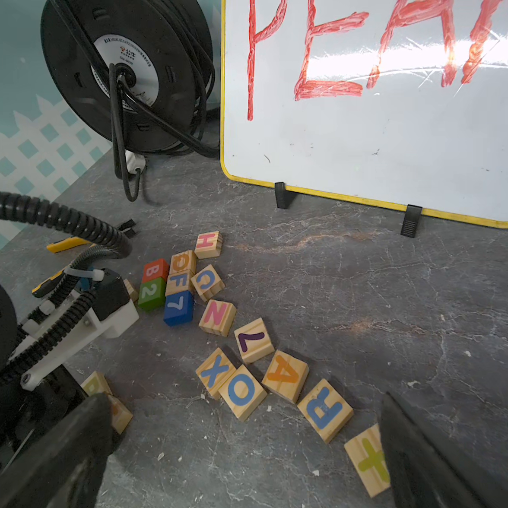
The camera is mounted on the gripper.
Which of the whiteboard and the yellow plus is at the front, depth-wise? The yellow plus.
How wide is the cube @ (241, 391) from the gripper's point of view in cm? Approx. 3.0 centimeters.
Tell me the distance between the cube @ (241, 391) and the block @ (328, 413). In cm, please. Approx. 7.2 centimeters.
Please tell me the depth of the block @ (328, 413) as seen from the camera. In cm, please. Approx. 21.8 centimeters.
